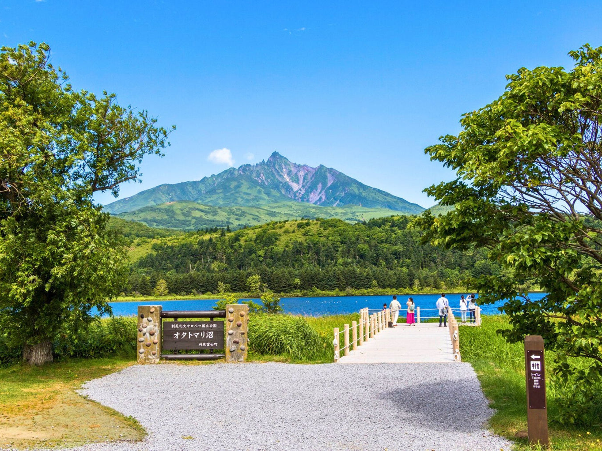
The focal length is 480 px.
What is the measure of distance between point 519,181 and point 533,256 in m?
1.60

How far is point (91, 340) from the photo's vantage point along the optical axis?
15.3 metres

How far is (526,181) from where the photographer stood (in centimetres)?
744

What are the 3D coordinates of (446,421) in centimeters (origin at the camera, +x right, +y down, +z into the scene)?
(246, 332, 819)

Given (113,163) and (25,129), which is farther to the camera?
(113,163)

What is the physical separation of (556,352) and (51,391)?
10166mm

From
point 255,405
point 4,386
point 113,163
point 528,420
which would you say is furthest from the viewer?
point 113,163

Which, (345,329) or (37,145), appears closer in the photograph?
(37,145)

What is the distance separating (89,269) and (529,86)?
10.4 metres

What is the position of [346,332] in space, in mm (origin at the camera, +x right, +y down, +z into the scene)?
(1525, 3642, 16363)

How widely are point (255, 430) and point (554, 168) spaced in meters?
6.15

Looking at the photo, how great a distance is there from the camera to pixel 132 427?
7.86m

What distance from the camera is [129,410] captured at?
9.07 m

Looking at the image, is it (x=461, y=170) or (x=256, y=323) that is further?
(x=256, y=323)

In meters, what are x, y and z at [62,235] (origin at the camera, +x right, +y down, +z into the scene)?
(-5.97, 0.25, 12.11)

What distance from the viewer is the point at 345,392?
10.6m

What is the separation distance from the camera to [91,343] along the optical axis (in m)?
15.3

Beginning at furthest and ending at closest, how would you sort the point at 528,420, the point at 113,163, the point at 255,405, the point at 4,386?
1. the point at 113,163
2. the point at 4,386
3. the point at 255,405
4. the point at 528,420

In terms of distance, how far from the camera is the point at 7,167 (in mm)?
11832

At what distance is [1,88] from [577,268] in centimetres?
1440

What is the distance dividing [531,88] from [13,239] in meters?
11.6

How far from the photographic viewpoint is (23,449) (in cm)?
670

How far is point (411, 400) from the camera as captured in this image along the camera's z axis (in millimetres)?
9772
